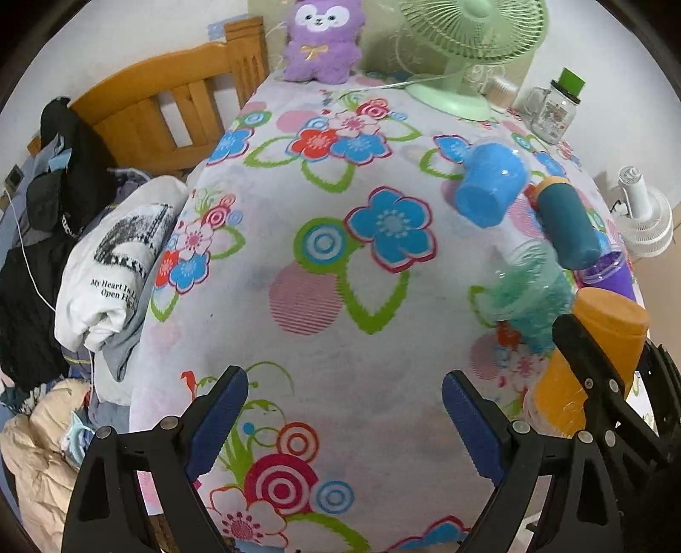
(1) Please compute the straight-line distance between the floral tablecloth @ (323, 263) and the spot at (476, 379).
Solution: 155 mm
(2) Distance between the spot at (407, 139) and the pale green cup @ (532, 289) please
Solution: 246 mm
(3) Which is nearest the camera out of the pale green cup @ (532, 289) and the spot at (446, 224)?
Solution: The pale green cup @ (532, 289)
